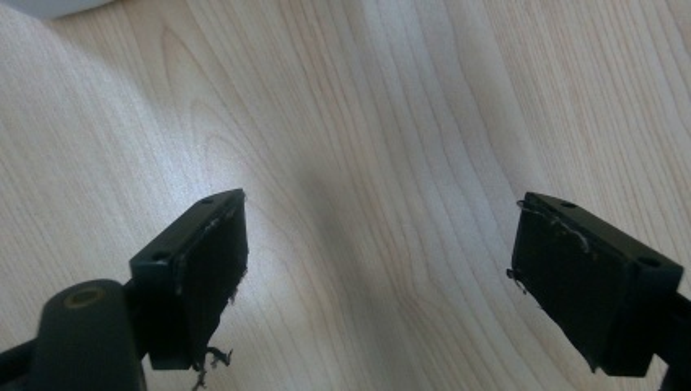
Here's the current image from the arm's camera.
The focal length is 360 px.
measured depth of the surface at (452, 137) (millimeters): 158
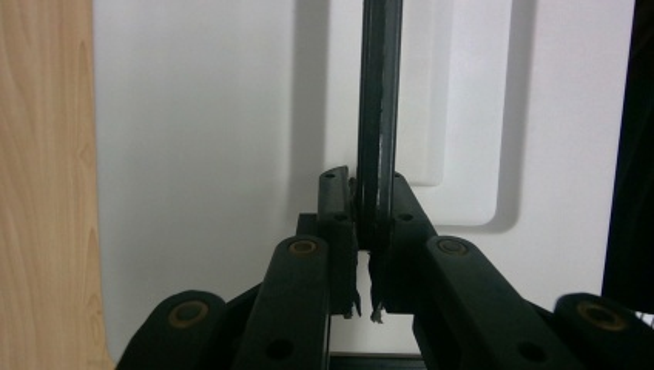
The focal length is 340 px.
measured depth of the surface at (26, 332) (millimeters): 361
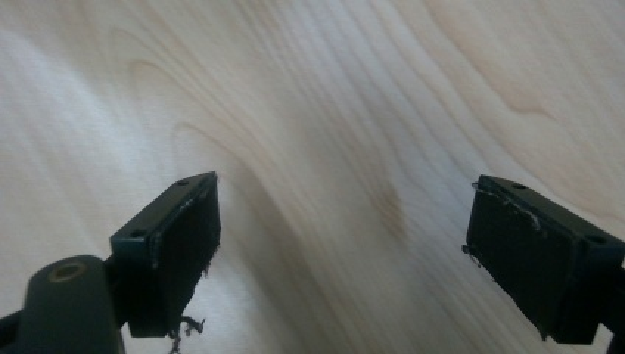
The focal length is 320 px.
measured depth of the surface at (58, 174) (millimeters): 115
